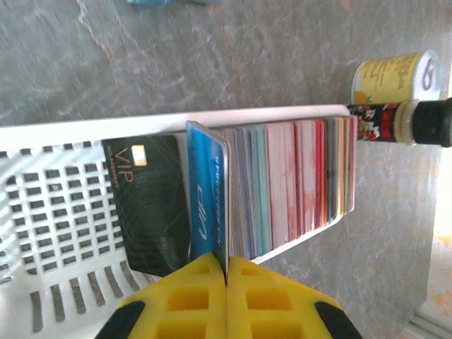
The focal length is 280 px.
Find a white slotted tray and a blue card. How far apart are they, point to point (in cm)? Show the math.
White slotted tray: pixel (66, 275), depth: about 15.8 cm
Blue card: pixel (207, 148), depth: about 9.0 cm
Gap in the image plane: about 11.1 cm
Depth gap = 15.8 - 9.0 = 6.8 cm
Total distance = sqrt(gap in the image plane^2 + depth gap^2) = sqrt(11.1^2 + 6.8^2) = 13.0 cm
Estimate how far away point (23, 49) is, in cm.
13.4
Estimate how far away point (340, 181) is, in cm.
22.7
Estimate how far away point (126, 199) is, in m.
0.15
